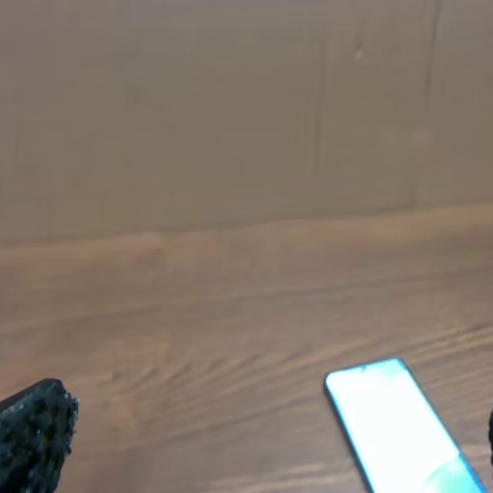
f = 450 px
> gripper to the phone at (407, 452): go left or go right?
right
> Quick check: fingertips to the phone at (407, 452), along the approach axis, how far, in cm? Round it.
16 centimetres
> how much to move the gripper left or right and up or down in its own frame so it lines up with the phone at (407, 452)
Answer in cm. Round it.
9 centimetres to the right / 21 centimetres down
